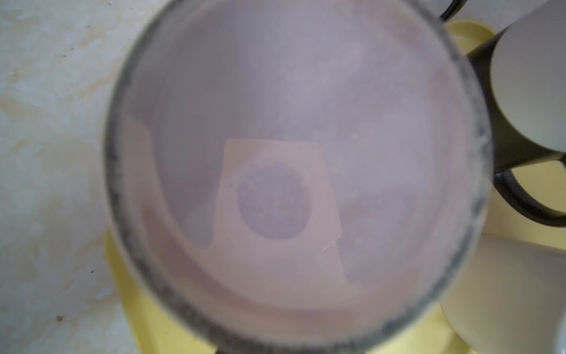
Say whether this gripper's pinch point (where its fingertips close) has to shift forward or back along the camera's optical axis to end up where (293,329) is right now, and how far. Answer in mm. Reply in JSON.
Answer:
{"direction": "back", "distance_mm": 32}

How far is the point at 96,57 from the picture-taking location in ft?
0.683

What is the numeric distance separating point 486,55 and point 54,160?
36.5cm

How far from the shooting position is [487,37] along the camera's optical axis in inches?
6.75

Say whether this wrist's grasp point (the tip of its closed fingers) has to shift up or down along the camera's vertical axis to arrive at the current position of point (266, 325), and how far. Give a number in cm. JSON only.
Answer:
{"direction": "down", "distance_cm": 4.4}

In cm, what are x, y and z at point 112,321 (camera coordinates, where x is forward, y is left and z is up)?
(17.7, 15.7, -12.8)

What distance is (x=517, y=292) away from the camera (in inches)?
4.36

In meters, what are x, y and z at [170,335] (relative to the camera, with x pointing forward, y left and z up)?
(0.170, 0.100, -0.134)

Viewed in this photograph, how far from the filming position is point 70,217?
191 millimetres

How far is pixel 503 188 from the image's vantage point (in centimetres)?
15.2

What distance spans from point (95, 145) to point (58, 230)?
83 mm

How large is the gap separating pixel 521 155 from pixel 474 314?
0.334ft

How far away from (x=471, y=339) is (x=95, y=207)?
328mm

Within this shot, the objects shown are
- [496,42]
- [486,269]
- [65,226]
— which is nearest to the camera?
[496,42]

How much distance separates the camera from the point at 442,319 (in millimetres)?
157

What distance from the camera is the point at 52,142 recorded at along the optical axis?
0.201m

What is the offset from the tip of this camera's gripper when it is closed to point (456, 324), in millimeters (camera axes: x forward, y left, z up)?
(55, -129, -59)

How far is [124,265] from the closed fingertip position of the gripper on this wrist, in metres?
0.166

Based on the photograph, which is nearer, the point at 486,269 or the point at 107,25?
the point at 486,269

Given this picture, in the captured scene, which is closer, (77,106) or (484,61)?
(484,61)

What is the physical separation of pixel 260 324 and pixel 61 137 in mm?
256

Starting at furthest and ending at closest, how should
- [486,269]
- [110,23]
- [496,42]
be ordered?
1. [110,23]
2. [486,269]
3. [496,42]

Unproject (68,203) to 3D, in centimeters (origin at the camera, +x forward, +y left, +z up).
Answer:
(19.2, 21.3, -3.2)

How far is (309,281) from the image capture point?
15.6cm

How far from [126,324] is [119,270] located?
49mm

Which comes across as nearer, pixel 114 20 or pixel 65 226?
pixel 65 226

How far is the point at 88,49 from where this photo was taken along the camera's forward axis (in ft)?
0.689
